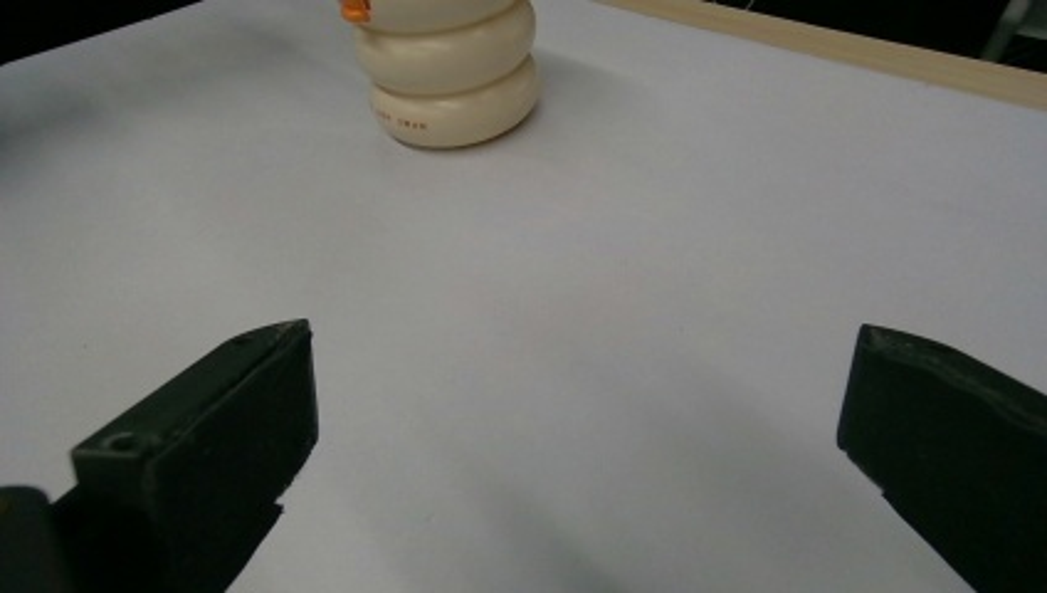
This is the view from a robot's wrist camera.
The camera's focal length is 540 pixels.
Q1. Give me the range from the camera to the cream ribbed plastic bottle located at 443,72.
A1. approximately 27.2 cm

